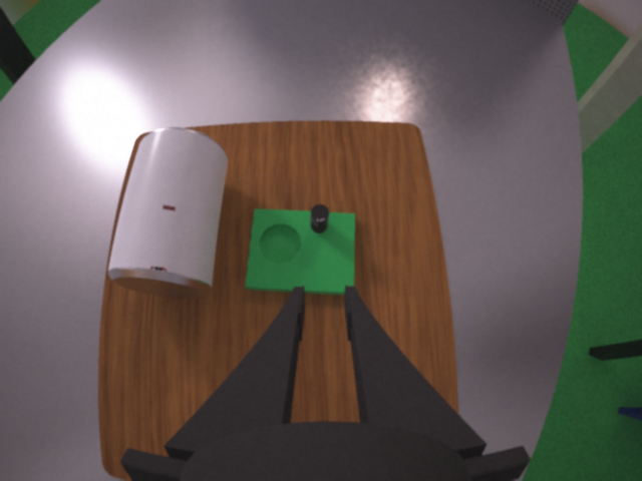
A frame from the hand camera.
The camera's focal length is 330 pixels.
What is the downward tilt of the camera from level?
about 70°
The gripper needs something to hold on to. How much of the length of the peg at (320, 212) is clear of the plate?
about 24 millimetres
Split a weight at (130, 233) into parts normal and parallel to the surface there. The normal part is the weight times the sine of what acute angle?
about 78°
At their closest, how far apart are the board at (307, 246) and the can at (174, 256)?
about 26 millimetres
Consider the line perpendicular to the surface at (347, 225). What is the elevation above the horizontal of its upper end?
about 90°
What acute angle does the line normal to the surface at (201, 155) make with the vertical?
about 46°
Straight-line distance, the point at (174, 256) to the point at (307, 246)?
about 102 millimetres
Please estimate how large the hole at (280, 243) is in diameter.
about 32 millimetres
